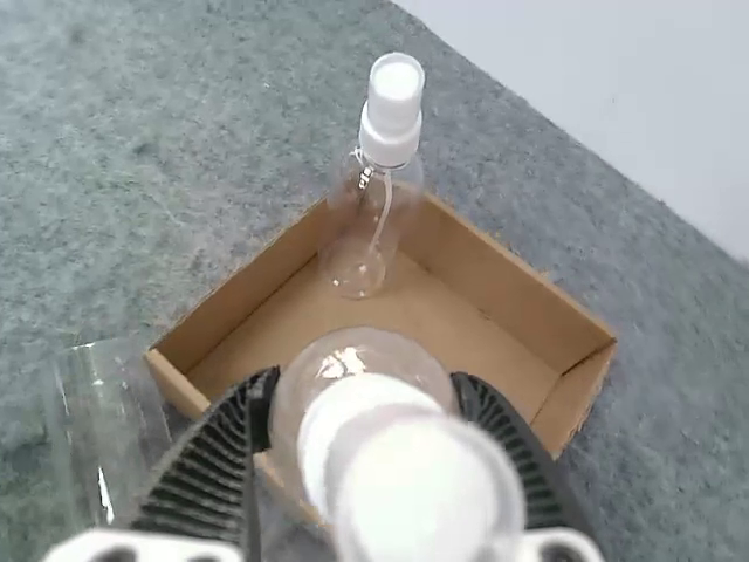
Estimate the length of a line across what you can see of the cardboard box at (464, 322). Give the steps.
Actual span ≈ 19.1 cm
Opposite edges: (211, 295), (614, 339)
Apparent span = √((614 - 211)² + (339 - 295)²) = 405 px
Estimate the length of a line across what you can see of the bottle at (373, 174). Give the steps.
Actual span ≈ 3.9 cm
Opposite edges: (339, 162), (422, 192)
Apparent span = √((422 - 339)² + (192 - 162)²) = 88 px
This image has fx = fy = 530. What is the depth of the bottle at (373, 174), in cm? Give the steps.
Distance = focal length × actual span / apparent span = 530 × 3.9 / 88 = 23.5 cm
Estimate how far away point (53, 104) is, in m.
0.329
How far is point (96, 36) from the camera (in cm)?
36.3
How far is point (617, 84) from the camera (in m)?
0.359
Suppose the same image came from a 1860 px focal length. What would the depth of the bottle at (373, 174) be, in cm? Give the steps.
Distance = focal length × actual span / apparent span = 1860 × 3.9 / 88 = 82.4 cm
